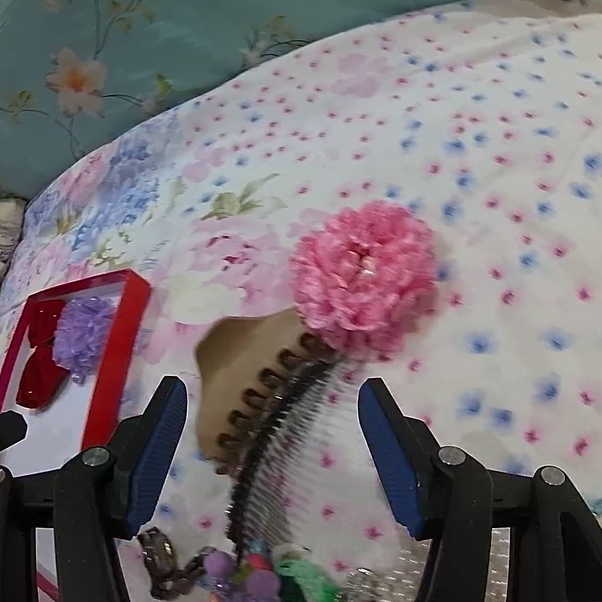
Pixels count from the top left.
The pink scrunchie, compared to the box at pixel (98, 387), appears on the right side in the image.
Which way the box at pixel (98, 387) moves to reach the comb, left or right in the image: right.
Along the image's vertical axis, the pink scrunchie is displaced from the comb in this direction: up.
